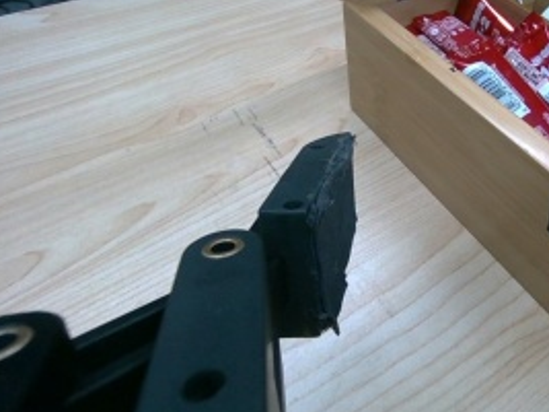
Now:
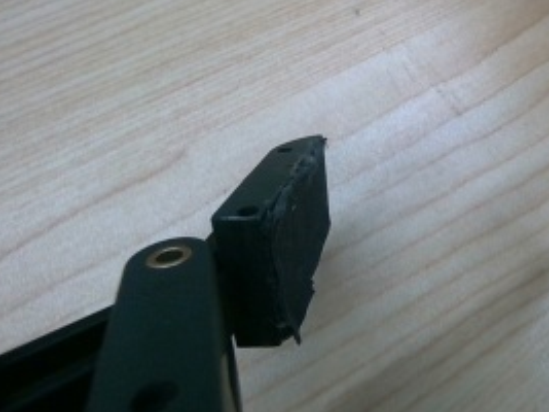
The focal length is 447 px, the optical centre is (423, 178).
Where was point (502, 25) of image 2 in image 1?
[422, 250]
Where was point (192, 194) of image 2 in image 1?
hidden
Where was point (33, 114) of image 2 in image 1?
hidden
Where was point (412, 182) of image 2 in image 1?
[360, 366]
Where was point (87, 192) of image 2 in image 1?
hidden
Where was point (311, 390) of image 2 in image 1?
out of view
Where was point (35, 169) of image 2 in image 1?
hidden
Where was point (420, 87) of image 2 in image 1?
[367, 298]
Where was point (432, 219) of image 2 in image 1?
[372, 392]
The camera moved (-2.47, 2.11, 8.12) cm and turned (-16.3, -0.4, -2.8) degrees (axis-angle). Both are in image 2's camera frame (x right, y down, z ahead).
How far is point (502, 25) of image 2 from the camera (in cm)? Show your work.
Match in image 1: (422, 250)
Lens distortion: small
Corrected for the turn = (422, 250) rotated by (16.3, 0.4, 2.8) degrees = (425, 122)
Parallax in y = 122 - 25 = 97 px
Pixels from centre = 122 - 178 = -56 px
Depth = (focal length * move down - pixels from centre * move ahead) / parallax = (447 * 2.11 - (-56) * 8.12) / 97 = (943.17 - (-454.72)) / 97 = 1397.89 / 97 = 14.4 cm
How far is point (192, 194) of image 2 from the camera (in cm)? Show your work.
Match in image 1: hidden, so can't triangulate
Depth: about 11.1 cm
